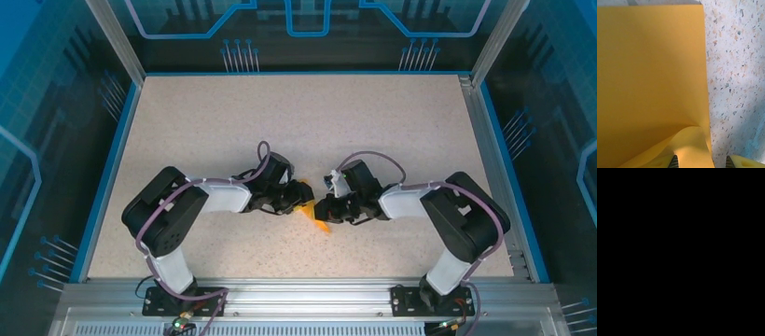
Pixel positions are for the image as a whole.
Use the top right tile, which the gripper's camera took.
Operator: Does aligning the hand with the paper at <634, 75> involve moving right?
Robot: No.
